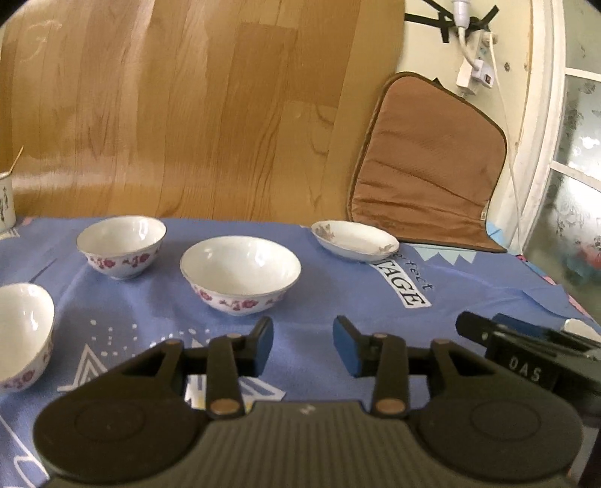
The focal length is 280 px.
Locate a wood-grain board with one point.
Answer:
(188, 113)

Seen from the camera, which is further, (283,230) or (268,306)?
(283,230)

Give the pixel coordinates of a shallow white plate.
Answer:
(355, 240)

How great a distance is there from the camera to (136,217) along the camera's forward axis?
250mm

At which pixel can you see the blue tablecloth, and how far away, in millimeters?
(338, 300), 250 millimeters

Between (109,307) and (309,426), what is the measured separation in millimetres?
203

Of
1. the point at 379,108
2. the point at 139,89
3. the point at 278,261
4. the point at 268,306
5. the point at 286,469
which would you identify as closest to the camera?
the point at 286,469

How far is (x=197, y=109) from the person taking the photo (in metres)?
0.36

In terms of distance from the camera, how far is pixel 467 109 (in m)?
0.44

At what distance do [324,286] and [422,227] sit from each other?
0.32 meters

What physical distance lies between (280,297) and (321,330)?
0.142 ft

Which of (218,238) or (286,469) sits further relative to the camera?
(218,238)

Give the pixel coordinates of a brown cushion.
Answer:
(428,169)

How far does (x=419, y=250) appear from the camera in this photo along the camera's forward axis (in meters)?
0.40

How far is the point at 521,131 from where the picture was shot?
50.8 cm

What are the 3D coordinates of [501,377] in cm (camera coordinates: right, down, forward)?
(5.6, 3.5, 6.2)

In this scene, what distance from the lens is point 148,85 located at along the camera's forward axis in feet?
1.04

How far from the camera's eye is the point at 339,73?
38.0cm

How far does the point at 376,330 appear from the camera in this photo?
219 mm

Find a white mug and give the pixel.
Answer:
(6, 203)

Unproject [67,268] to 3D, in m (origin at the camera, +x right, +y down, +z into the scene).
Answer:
(-0.243, 0.012, 0.204)

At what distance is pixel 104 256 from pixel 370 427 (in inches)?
8.70
